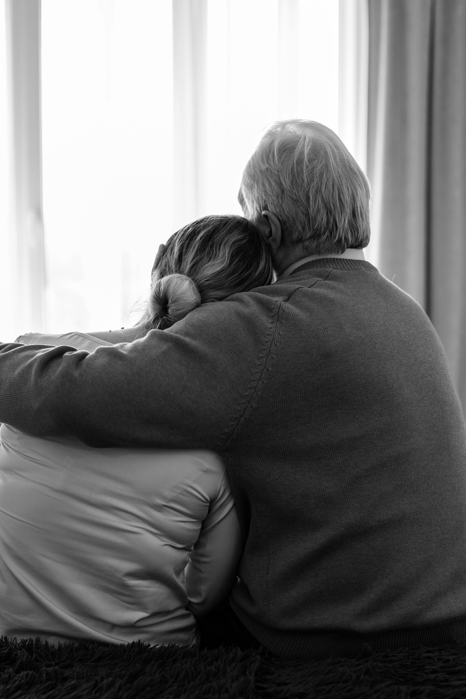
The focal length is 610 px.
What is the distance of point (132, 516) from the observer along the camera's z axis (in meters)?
0.87

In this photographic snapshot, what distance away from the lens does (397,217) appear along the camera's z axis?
257 cm

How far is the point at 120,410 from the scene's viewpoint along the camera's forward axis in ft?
2.70

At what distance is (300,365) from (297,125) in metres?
0.49

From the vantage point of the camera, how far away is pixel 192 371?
84 cm

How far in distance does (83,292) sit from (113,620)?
165cm

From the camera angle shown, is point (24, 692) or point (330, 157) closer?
point (24, 692)

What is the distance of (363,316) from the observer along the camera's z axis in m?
0.92

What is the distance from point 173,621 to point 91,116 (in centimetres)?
197

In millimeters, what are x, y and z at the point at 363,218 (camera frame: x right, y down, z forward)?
(230, -231, 1078)

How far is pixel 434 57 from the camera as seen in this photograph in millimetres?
2572

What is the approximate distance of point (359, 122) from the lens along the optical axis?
8.70ft

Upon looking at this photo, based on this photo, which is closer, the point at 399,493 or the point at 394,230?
the point at 399,493

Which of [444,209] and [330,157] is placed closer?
[330,157]

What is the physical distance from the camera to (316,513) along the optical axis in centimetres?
87

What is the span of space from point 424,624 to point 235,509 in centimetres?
31

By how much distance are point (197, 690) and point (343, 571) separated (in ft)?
0.98

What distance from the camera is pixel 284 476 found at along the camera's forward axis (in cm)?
87

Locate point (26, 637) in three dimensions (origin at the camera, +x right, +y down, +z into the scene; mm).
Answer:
(-299, 417, 884)

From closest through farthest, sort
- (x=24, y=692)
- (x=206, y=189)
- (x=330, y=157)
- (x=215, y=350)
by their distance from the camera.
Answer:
(x=24, y=692)
(x=215, y=350)
(x=330, y=157)
(x=206, y=189)

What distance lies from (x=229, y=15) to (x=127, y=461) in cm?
223

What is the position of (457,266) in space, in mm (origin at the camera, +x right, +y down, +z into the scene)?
(949, -351, 2582)

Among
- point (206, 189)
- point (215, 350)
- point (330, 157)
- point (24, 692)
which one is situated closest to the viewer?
point (24, 692)
